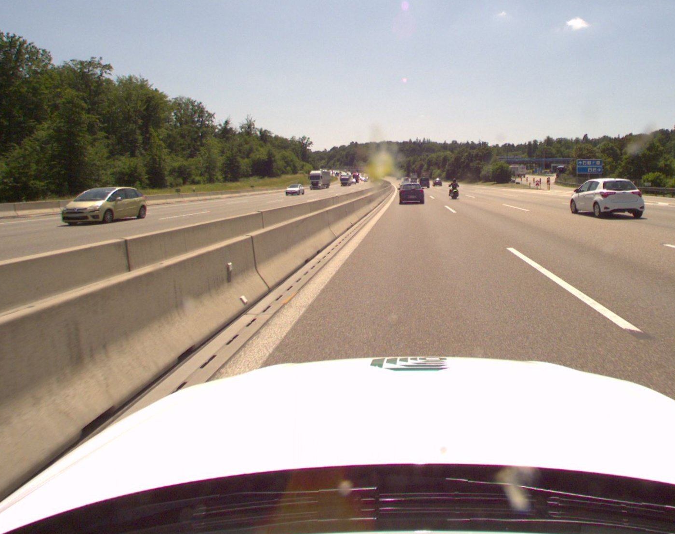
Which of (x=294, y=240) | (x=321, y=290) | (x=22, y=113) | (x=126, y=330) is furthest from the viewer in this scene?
(x=22, y=113)

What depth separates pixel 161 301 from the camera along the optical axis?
4.50 meters

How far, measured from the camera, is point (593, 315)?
4.97 meters

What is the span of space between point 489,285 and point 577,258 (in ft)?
10.0

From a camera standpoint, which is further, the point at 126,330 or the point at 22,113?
the point at 22,113

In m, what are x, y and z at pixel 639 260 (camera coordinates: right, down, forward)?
(5.48, -0.08, 7.91)

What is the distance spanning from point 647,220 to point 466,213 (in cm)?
756

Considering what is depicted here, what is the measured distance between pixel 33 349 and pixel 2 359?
0.20 metres

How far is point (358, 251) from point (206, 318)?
5449mm

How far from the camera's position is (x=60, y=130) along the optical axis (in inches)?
2790

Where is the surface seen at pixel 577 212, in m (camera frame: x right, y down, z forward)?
(10.36, -2.20, 18.79)

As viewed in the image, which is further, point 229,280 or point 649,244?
point 649,244

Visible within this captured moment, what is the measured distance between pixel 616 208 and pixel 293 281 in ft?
41.3

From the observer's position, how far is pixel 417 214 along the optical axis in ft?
68.6

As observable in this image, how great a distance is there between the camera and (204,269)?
534 cm

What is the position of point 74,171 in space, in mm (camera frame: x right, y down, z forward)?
(-37183, -14149, 72004)

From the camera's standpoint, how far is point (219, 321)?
210 inches

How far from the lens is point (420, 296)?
6224 mm

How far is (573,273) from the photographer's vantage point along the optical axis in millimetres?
7169

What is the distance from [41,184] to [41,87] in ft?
99.0

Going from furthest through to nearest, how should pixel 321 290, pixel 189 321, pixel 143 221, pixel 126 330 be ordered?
pixel 143 221
pixel 321 290
pixel 189 321
pixel 126 330

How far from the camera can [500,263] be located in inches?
327

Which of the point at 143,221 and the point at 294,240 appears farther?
the point at 143,221
